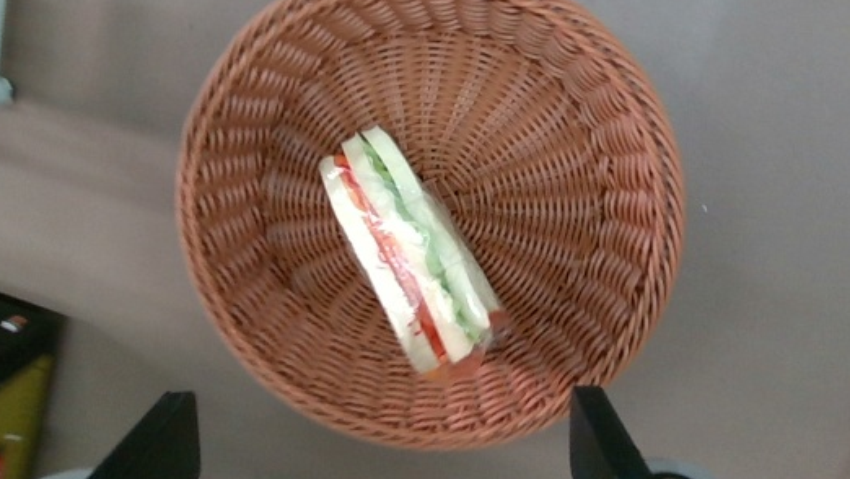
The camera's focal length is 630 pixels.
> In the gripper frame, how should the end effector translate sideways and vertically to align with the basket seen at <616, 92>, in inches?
4.6 inches to the right, 2.4 inches up
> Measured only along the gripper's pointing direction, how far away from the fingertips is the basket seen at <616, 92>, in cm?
19.6 centimetres
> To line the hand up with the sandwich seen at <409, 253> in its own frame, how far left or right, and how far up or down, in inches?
0.2 inches to the right, 0.8 inches down
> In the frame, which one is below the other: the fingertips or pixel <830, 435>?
Pixel <830, 435>
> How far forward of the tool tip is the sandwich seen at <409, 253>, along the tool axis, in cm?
16.6 centimetres
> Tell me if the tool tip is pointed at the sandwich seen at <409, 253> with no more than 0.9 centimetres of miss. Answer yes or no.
No
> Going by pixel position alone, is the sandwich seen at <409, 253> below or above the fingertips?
Above
